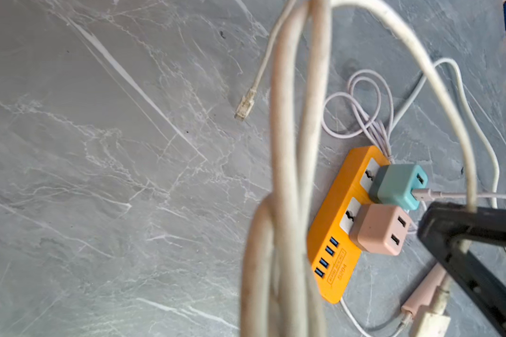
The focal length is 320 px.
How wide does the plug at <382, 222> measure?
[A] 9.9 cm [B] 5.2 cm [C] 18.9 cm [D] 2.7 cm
B
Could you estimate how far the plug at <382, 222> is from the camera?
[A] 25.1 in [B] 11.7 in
B
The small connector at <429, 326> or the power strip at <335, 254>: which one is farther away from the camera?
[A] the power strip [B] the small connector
A
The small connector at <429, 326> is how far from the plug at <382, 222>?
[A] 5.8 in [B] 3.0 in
A
